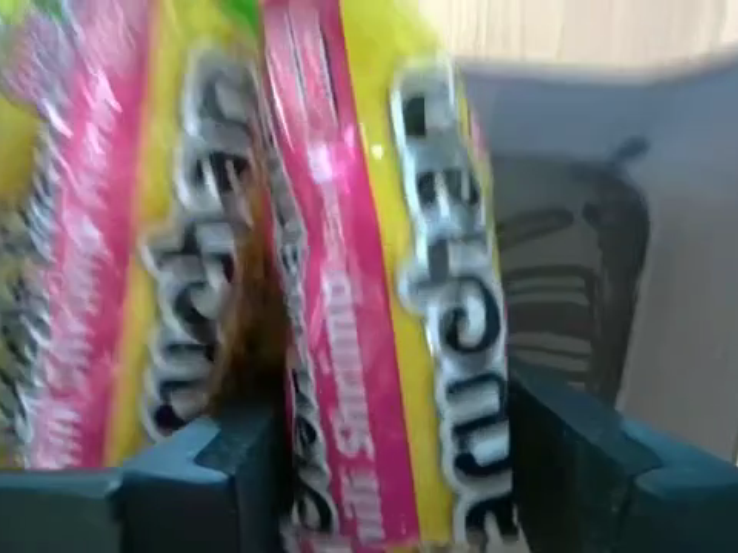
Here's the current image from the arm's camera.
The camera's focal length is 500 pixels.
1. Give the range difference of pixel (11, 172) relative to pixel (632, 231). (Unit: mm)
-87
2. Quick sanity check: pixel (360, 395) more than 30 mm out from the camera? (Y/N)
Y
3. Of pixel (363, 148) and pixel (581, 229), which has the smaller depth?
pixel (363, 148)
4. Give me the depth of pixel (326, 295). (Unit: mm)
70
